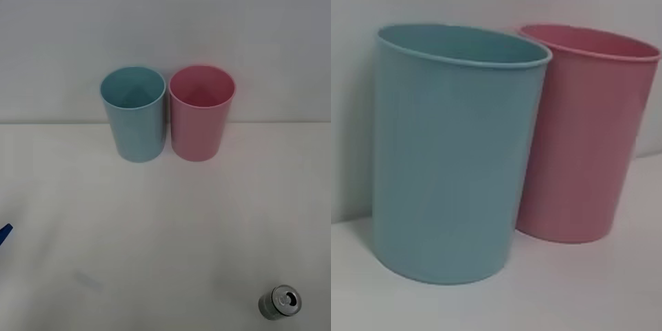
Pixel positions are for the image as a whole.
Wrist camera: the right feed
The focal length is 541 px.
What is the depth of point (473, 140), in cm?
46.0
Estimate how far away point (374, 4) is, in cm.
52.6
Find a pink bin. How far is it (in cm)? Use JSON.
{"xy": [587, 133], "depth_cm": 56.5}
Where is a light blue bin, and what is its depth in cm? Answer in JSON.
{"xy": [457, 153], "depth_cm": 46.3}
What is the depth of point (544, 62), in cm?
47.4
